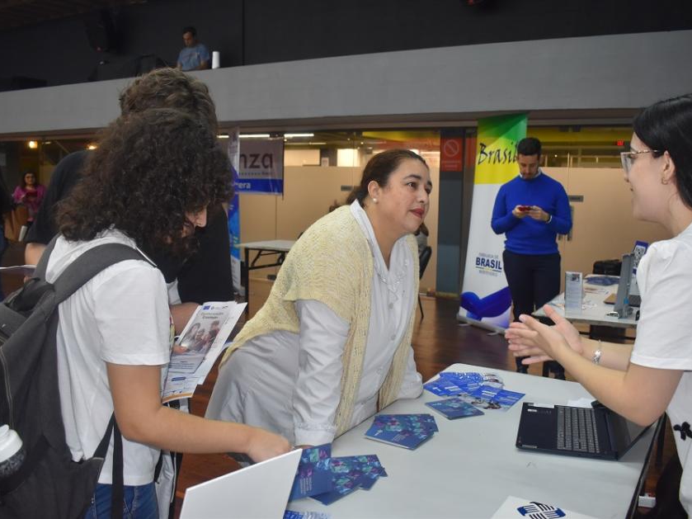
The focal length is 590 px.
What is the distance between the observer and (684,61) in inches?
187

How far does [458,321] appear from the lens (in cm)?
651

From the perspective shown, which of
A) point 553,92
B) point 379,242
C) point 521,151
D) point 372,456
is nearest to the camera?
point 372,456

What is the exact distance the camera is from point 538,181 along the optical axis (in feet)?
14.5

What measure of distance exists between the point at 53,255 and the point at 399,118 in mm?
5669

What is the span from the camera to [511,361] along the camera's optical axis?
4.92 meters

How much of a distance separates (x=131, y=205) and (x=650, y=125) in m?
1.03

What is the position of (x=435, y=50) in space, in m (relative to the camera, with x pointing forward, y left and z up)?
(5.81, -0.88, 2.07)

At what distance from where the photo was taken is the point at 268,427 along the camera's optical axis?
73.0 inches

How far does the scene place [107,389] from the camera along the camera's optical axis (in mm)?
1062

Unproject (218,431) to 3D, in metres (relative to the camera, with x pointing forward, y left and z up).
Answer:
(1.06, 0.23, -0.31)

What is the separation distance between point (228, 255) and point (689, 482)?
1343mm

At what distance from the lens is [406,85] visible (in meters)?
6.01

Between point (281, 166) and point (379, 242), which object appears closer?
point (379, 242)

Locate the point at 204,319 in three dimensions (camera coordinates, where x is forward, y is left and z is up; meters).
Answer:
(1.35, 0.32, -0.14)

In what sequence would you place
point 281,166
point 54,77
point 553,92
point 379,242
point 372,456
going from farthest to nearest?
point 54,77 > point 281,166 > point 553,92 > point 379,242 > point 372,456

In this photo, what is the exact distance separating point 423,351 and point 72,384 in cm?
439

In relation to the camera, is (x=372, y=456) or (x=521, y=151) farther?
(x=521, y=151)

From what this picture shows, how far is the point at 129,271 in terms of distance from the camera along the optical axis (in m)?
0.97

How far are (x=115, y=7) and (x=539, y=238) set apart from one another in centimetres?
867

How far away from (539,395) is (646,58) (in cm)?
407

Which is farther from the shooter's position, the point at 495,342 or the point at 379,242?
the point at 495,342

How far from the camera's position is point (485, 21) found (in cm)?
663
